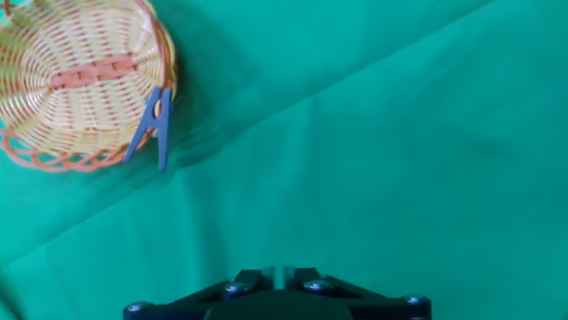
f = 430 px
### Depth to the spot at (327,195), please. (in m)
0.304 m

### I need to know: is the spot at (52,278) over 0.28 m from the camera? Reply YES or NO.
YES

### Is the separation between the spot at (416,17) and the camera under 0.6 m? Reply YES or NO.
YES

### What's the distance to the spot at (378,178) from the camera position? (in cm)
28.6 cm

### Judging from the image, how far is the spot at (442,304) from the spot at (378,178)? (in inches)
3.7 in

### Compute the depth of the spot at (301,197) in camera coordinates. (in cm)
31.3 cm

